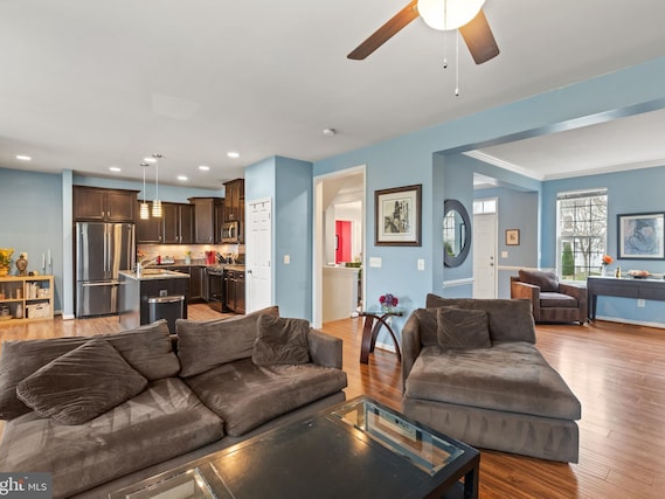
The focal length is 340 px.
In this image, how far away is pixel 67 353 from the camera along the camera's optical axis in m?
2.07

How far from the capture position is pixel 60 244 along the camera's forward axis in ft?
21.7

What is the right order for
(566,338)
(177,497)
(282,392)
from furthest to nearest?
(566,338) > (282,392) > (177,497)

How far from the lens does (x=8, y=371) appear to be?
1938mm

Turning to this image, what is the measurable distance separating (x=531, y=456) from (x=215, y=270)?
250 inches

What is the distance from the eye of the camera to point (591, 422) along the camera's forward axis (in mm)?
2533

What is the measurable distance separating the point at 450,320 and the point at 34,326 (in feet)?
21.7

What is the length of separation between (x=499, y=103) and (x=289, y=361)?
3011 mm

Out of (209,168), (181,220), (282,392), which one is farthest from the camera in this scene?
(181,220)

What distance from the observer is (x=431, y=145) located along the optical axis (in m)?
3.86

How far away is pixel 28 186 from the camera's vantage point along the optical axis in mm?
6350

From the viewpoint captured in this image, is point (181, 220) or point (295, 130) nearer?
point (295, 130)

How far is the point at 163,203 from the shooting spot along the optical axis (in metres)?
7.72

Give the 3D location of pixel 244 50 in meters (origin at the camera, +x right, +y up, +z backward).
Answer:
(-0.60, 1.37, -2.38)

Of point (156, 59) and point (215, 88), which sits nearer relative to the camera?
point (156, 59)

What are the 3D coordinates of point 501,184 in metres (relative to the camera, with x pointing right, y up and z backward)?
(2.99, 1.15, -5.87)

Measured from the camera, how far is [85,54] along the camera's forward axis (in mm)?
2456

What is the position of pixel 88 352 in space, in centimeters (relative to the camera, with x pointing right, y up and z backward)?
(-145, -61, -208)

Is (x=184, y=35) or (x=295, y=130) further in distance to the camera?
(x=295, y=130)

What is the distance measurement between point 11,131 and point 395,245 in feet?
15.6

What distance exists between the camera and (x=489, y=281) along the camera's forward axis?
22.7 feet

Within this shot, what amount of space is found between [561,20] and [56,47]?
327 centimetres

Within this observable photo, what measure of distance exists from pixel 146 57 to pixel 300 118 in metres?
1.51
